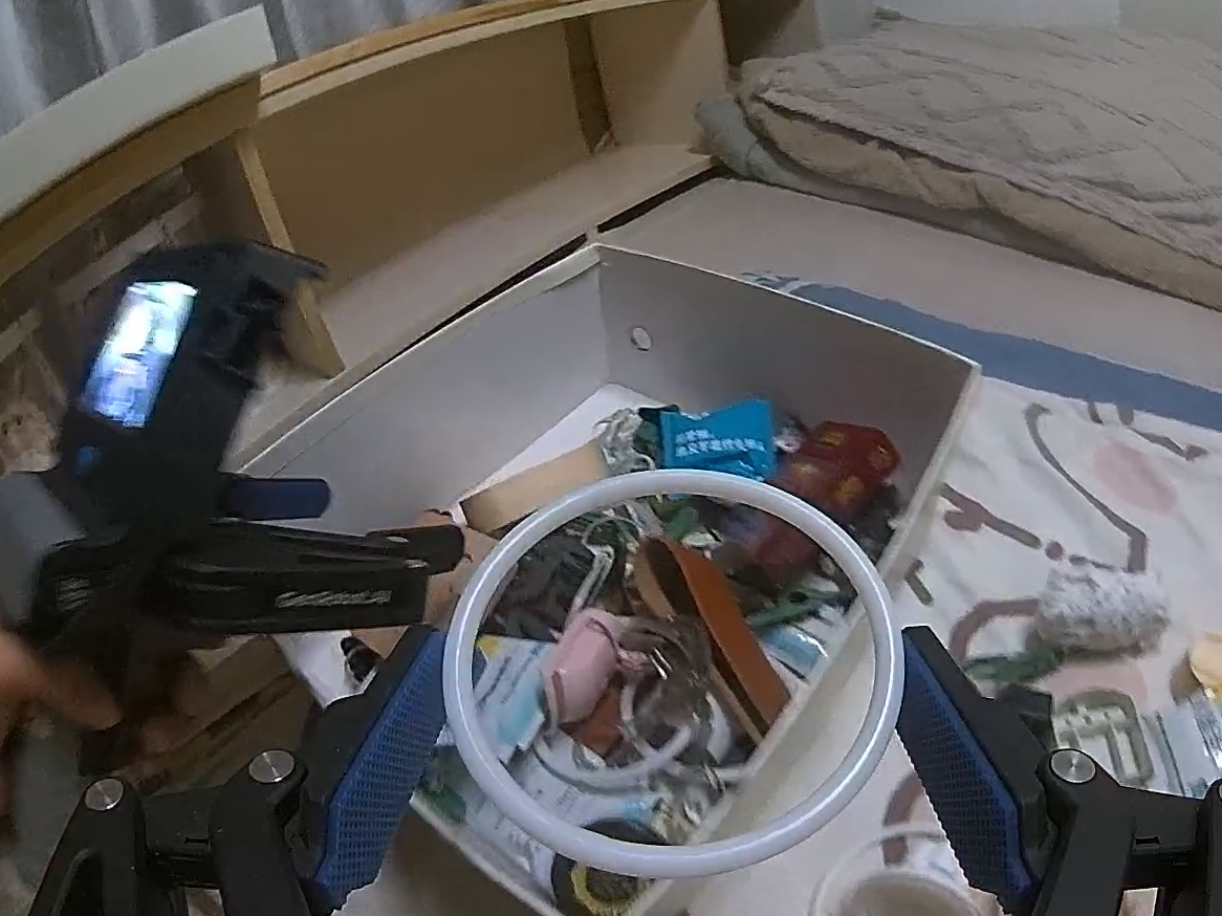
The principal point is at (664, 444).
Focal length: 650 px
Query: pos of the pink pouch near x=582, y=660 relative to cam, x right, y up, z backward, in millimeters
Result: (-37, -80, -252)
